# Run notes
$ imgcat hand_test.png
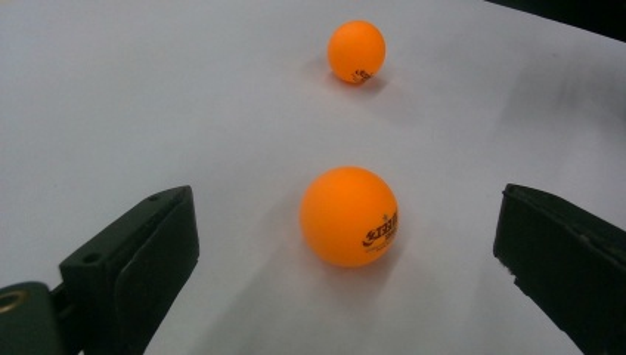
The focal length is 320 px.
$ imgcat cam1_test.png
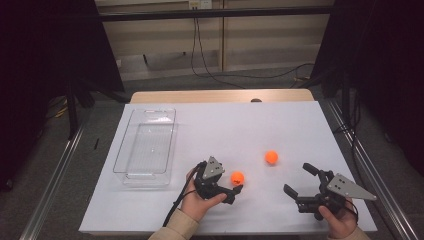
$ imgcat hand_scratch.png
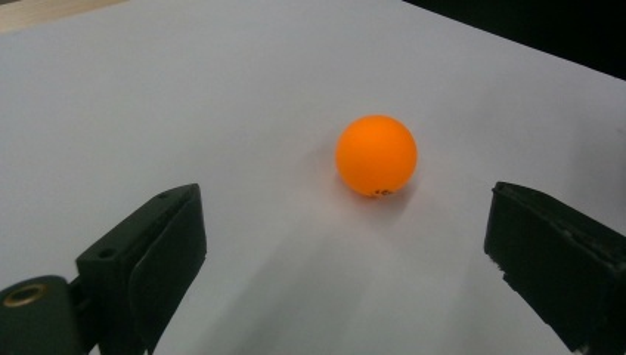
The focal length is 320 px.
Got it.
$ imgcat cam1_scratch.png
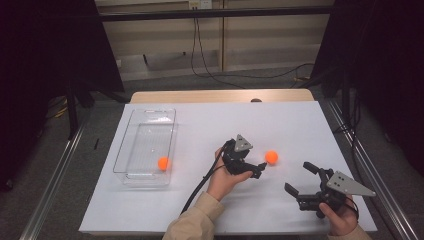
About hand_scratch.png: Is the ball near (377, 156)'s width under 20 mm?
Nope
